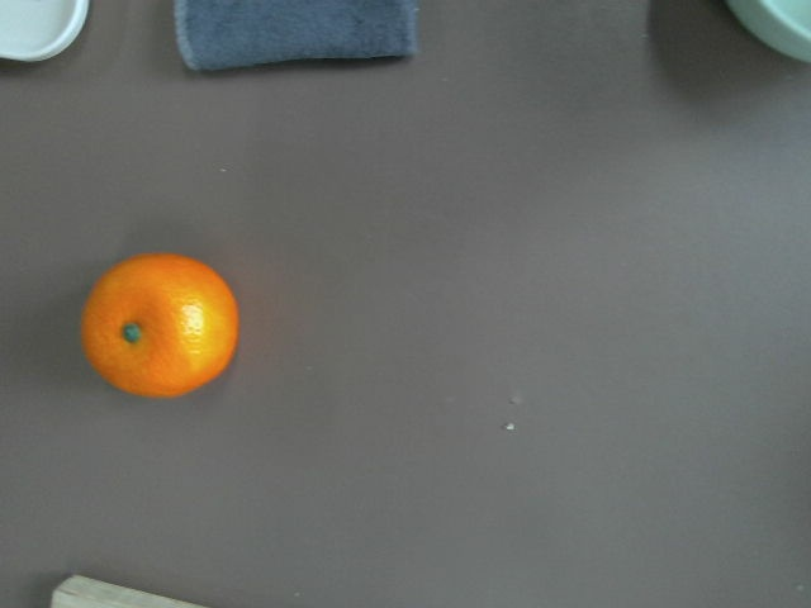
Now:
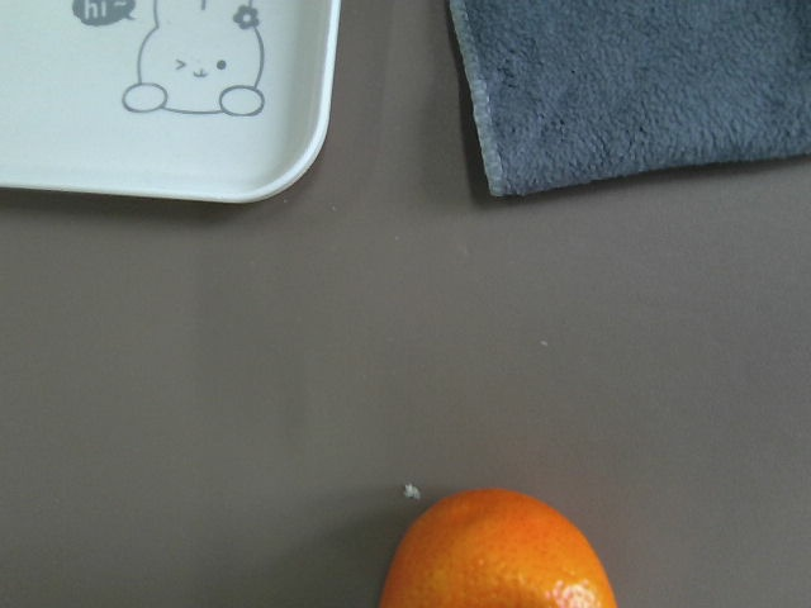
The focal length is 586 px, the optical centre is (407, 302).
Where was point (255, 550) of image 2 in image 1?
[32, 293]
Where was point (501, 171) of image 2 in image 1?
[190, 51]
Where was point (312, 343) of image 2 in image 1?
[73, 161]
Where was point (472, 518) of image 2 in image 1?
[138, 259]
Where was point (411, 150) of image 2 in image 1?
[143, 33]
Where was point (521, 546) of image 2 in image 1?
[157, 271]
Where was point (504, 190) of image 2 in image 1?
[196, 65]
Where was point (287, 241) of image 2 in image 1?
[59, 90]
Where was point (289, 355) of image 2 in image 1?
[58, 168]
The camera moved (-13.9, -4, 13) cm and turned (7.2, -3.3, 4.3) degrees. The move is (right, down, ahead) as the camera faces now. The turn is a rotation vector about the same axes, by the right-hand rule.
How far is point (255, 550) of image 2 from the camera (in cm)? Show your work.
In image 1: (32, 293)
Lens distortion: small
With the camera's turn undone = (32, 293) rotated by (-7.2, 3.3, -4.3) degrees = (78, 392)
Disparity in x = 78 - 255 = -177 px
Pixels from centre = 78 - 407 = -329 px
Depth = (focal length * move right - pixels from centre * move ahead) / disparity = (586 * (-13.9) - (-329) * 13) / (-177) = (-8145.4 - (-4277)) / (-177) = -3868.4 / (-177) = 21.9 cm
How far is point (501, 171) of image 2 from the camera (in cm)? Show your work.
In image 1: (190, 51)
Lens distortion: small
With the camera's turn undone = (190, 51) rotated by (-7.2, 3.3, -4.3) degrees = (221, 152)
Disparity in x = 221 - 501 = -280 px
Pixels from centre = 221 - 407 = -186 px
Depth = (focal length * move right - pixels from centre * move ahead) / disparity = (586 * (-13.9) - (-186) * 13) / (-280) = (-8145.4 - (-2418)) / (-280) = -5727.4 / (-280) = 20.5 cm
